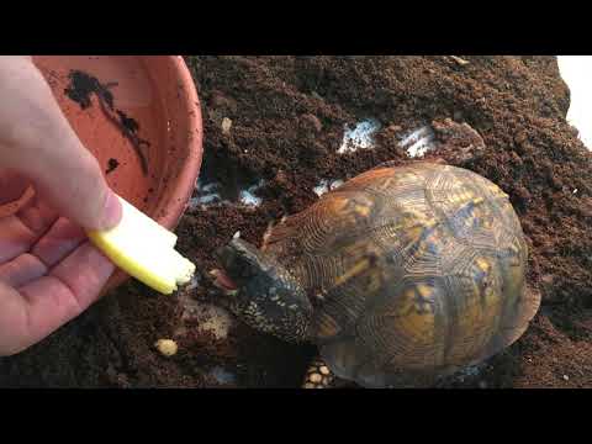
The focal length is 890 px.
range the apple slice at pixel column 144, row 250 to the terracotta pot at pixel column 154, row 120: 91 millimetres
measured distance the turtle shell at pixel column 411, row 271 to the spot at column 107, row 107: 164 millimetres
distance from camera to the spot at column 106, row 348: 425 millimetres
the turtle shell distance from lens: 410 millimetres
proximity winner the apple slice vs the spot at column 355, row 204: the apple slice
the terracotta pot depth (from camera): 434 millimetres
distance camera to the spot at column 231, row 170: 481 millimetres
